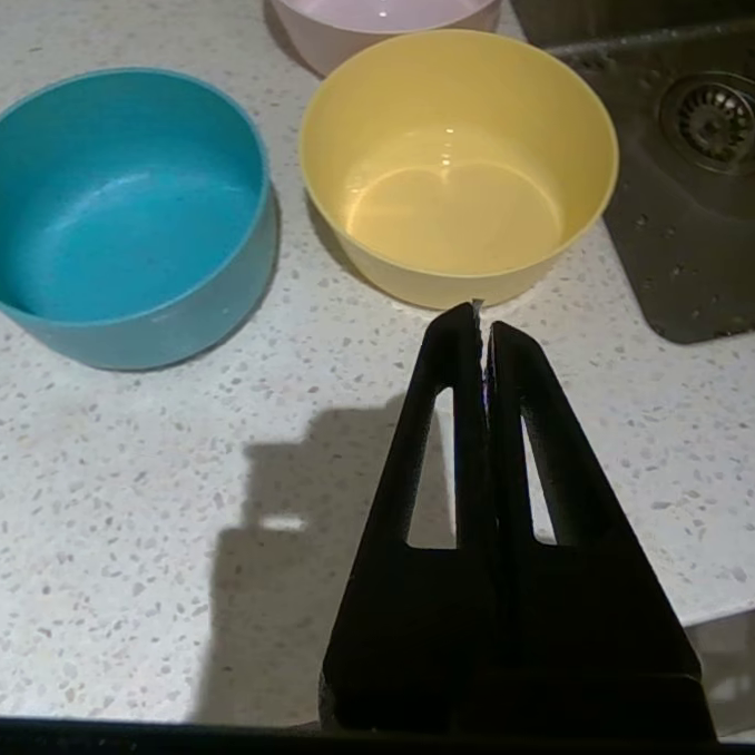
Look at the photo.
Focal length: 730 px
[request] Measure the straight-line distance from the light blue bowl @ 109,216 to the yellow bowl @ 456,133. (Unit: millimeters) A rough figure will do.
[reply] The distance is about 159 millimetres.
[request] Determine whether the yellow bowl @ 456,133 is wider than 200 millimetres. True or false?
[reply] false
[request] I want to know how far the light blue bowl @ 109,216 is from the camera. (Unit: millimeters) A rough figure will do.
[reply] Around 313 millimetres.
